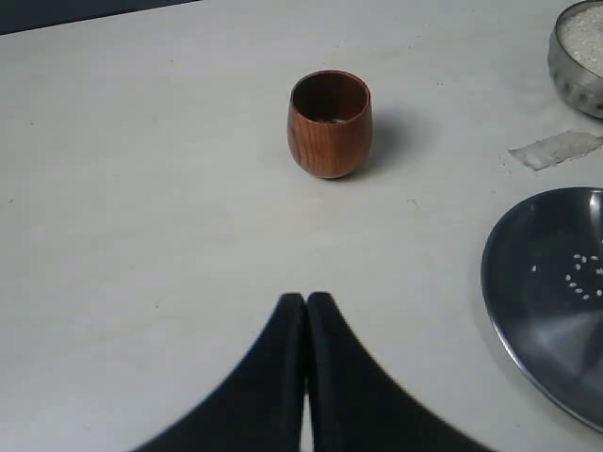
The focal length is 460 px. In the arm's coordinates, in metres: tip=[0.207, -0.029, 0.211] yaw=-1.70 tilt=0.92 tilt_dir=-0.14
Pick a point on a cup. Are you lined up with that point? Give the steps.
Cup: pixel (328, 127)
Going straight down, the gripper lands at: (297, 433)
Offset right in the picture ≈ 0.023 m
Offset up in the picture ≈ 0.206 m
Picture right, in the arm's axes = (cos(yaw), sin(yaw)) = (cos(-1.70), sin(-1.70)) = (-0.129, -0.992)
Picture up, in the arm's axes = (-sin(yaw), cos(yaw)) = (0.992, -0.129)
Move = offset right × picture right + offset up × picture up = 0.023 × (-0.129, -0.992) + 0.206 × (0.992, -0.129) = (0.201, -0.049) m
Target = tip + move = (0.207, -0.029) + (0.201, -0.049) = (0.408, -0.078) m
Length of the move = √(0.201² + (-0.049)²) = 0.207 m
Lined up (within 0.02 m)? 0.207 ≥ 0.02, so no
